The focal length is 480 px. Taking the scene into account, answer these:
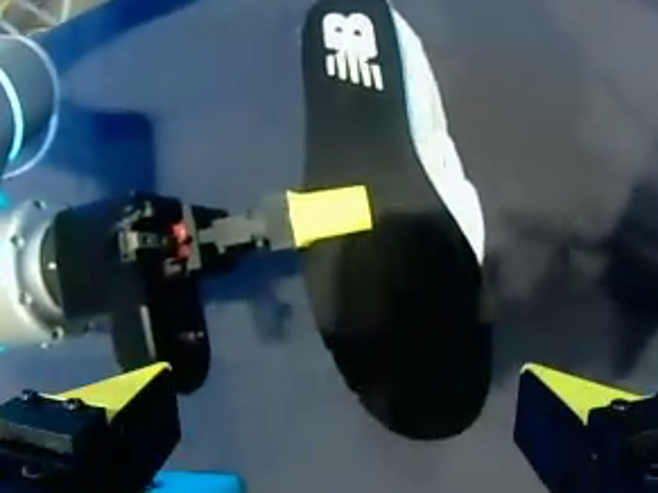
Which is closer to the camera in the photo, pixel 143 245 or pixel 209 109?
pixel 143 245

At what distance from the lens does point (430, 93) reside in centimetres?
34.3

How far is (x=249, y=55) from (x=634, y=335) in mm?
520

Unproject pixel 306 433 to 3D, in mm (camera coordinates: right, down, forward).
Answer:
(-25, 197, 477)

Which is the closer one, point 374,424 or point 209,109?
point 374,424

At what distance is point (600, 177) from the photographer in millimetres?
417

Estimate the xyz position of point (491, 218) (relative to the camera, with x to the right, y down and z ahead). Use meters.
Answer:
(0.157, -0.025, 0.443)

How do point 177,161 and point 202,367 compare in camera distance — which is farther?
point 177,161

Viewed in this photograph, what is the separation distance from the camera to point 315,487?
0.471 m

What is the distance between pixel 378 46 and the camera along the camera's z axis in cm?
25.1

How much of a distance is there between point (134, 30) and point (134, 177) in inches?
8.37

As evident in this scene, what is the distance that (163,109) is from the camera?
546 mm

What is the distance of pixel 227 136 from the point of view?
0.521 metres

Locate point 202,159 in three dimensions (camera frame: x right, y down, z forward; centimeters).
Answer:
(-14.5, -9.7, 52.7)

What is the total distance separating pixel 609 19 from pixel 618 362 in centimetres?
36.7

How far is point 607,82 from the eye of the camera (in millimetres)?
417

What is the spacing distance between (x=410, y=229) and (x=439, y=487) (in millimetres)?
337

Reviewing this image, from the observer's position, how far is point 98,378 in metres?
0.548

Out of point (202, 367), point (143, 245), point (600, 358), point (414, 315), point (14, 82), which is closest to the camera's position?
point (143, 245)

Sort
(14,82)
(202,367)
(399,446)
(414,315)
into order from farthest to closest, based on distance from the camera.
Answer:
(399,446)
(14,82)
(202,367)
(414,315)

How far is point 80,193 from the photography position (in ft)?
1.881

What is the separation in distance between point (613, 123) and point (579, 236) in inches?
4.88

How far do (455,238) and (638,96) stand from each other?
35.0 centimetres
